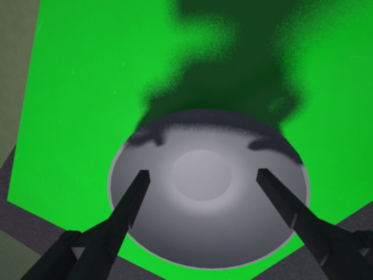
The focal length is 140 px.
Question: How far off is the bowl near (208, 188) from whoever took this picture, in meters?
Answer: 0.188m.

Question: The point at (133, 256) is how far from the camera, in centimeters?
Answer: 26.0cm.

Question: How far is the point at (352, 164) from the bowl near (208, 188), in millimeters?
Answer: 176mm.

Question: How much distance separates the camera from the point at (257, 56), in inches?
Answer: 5.3in.

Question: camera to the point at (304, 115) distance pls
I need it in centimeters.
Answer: 15.0cm.

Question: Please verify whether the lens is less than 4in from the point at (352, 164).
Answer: No.

